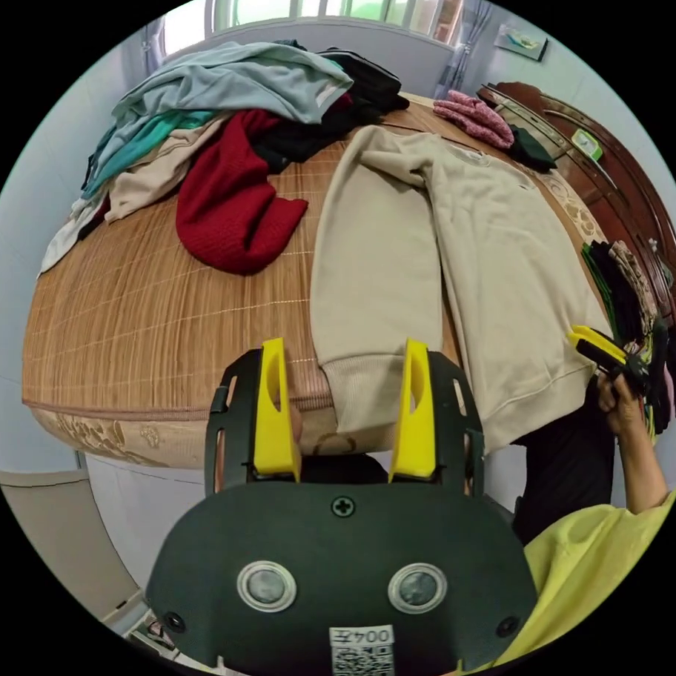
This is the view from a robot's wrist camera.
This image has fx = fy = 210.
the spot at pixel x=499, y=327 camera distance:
0.284 metres
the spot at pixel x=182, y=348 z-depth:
0.241 metres
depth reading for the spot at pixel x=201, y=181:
0.280 metres
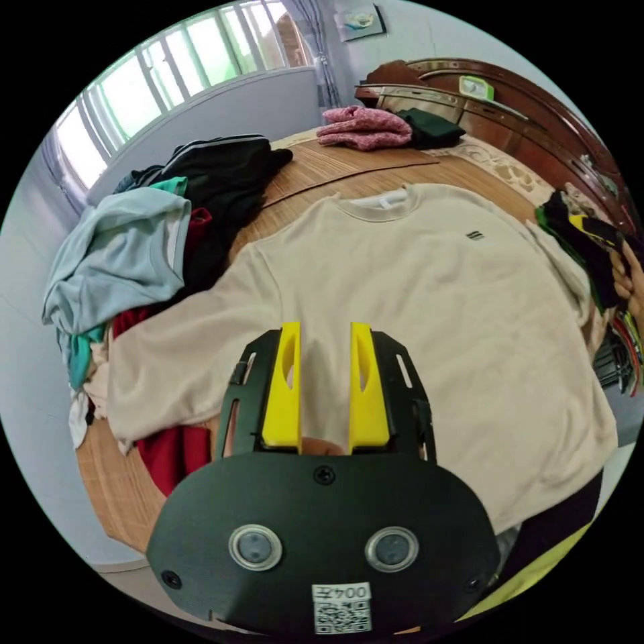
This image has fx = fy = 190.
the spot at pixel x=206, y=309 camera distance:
0.346 metres
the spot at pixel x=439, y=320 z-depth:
0.280 metres
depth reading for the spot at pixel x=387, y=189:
0.458 metres
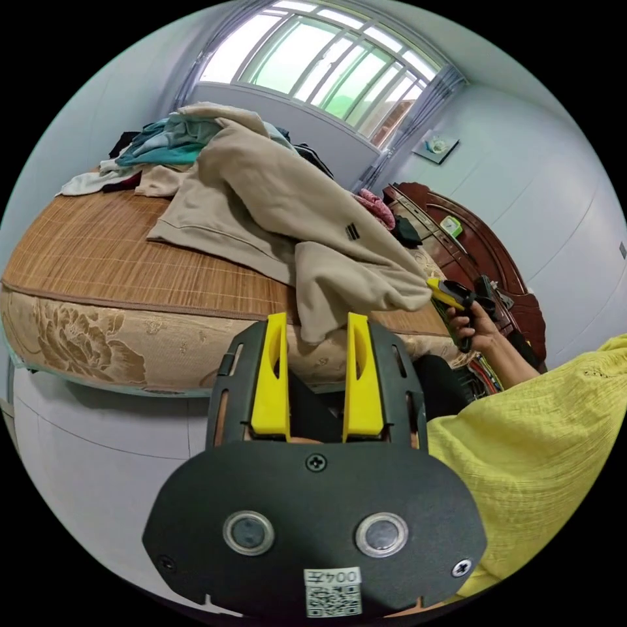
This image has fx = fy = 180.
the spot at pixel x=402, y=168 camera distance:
2.189 metres
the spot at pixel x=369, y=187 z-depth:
2.518 metres
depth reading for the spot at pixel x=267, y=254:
0.481 metres
